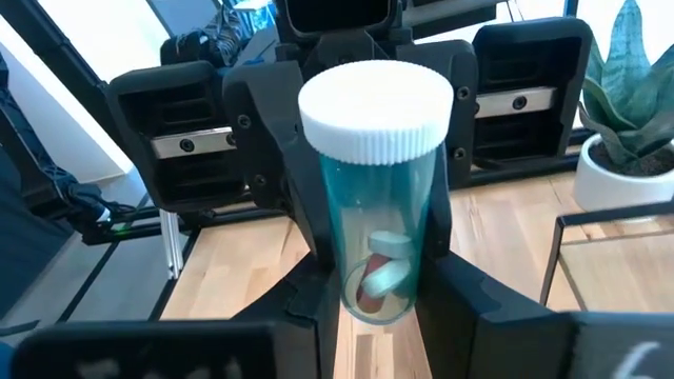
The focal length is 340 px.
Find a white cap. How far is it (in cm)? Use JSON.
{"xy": [375, 103], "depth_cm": 6.4}
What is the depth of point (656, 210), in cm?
23.2
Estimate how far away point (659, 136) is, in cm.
34.2
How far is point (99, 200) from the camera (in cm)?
68.7
